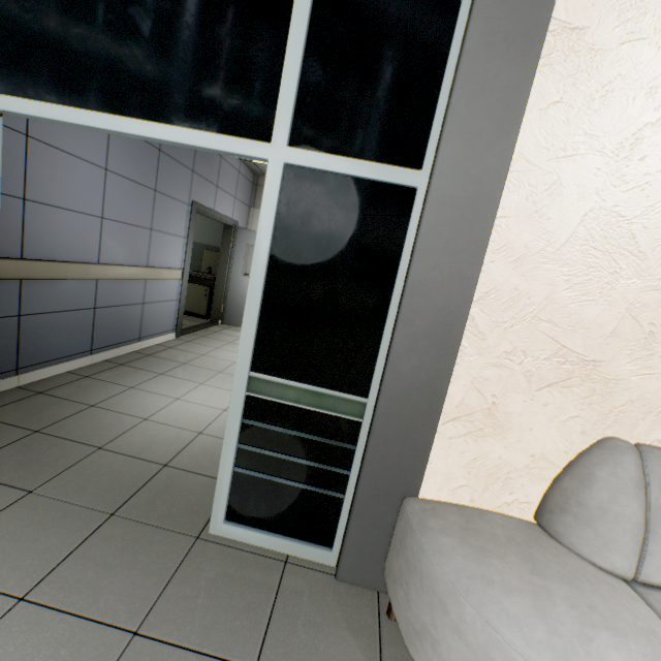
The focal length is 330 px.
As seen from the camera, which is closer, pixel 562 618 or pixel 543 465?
pixel 562 618

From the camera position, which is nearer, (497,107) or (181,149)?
(497,107)

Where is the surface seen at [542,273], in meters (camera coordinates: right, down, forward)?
(0.92, -0.25, 1.43)

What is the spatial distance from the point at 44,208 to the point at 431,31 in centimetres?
326

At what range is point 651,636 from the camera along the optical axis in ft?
3.42

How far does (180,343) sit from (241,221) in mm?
3168

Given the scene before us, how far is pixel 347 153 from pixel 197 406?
2.74 metres

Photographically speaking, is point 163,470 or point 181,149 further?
point 181,149

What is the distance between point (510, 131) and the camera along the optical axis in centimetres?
133

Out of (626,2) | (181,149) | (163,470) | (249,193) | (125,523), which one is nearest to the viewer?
(626,2)

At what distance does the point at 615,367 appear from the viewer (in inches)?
57.3

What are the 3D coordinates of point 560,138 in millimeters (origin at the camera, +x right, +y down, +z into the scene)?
(936, -780, 1346)

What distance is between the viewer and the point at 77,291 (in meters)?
3.39

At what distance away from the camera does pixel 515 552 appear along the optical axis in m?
1.27

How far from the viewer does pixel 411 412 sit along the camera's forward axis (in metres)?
1.55

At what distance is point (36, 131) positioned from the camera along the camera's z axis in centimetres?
267

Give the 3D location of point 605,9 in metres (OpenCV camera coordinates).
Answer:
(1.05, -1.23, 1.27)

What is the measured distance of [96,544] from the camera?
165cm

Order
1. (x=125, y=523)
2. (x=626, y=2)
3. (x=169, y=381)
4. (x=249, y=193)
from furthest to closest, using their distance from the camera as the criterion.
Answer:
(x=249, y=193)
(x=169, y=381)
(x=125, y=523)
(x=626, y=2)

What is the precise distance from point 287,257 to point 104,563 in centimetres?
169

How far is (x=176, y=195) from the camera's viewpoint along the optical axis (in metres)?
4.65

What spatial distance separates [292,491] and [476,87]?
6.76 ft

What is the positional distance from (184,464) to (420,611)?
1.80 meters
